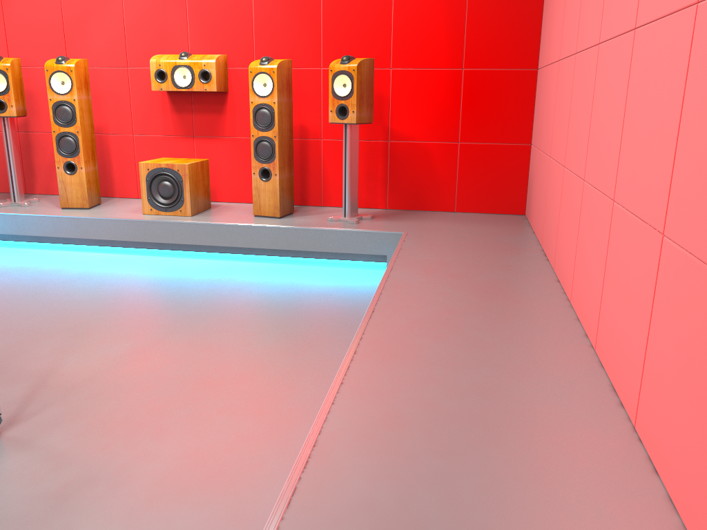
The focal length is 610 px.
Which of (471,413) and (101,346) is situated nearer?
(471,413)

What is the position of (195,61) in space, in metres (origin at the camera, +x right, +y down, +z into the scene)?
(-1.11, -1.43, 4.30)

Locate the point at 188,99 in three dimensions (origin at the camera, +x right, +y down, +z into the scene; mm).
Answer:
(-1241, -1246, 4614)

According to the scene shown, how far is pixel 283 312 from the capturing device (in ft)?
10.1

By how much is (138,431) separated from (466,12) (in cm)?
343

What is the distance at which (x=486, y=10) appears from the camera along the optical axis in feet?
13.4

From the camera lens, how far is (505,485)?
1314mm

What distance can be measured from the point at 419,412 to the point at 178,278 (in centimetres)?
238

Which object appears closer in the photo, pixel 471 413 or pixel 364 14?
pixel 471 413

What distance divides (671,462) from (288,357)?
158cm

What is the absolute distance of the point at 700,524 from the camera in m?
1.12

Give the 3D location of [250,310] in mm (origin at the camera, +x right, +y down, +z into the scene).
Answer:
(-522, 230, 3116)

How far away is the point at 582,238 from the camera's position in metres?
2.33

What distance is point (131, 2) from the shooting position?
4499 millimetres

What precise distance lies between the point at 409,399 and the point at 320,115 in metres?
3.17

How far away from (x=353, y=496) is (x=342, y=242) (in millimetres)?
2667

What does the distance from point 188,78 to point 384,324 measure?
292 cm

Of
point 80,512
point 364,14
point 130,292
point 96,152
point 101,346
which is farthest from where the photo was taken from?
point 96,152

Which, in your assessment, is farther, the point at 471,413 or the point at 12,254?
the point at 12,254

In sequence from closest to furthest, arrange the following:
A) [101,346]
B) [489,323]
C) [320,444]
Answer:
[320,444] → [489,323] → [101,346]

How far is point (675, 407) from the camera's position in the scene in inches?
50.2

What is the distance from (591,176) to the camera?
2237 mm

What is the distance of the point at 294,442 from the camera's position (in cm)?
193
